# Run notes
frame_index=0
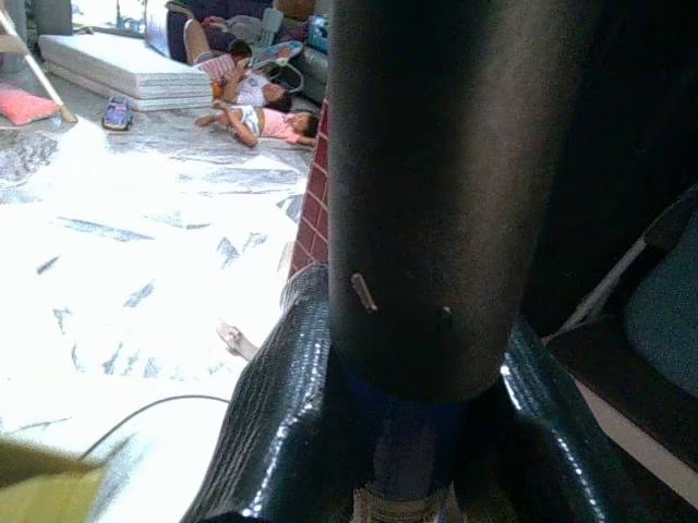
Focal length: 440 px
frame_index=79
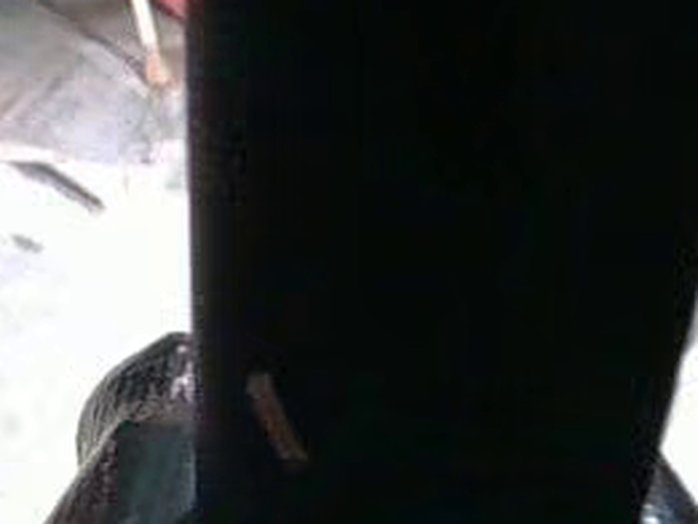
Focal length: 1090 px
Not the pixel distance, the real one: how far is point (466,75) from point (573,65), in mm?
6mm.
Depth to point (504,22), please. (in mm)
67mm.
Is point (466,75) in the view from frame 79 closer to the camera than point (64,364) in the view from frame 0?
Yes.
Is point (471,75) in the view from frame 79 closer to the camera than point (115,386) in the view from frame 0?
Yes.
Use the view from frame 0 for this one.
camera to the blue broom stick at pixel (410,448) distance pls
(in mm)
64mm.
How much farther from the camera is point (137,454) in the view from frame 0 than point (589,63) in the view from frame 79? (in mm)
784mm.
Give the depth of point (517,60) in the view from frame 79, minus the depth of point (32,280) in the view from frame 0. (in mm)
-1089mm.
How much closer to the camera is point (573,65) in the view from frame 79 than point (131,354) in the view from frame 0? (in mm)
967mm.
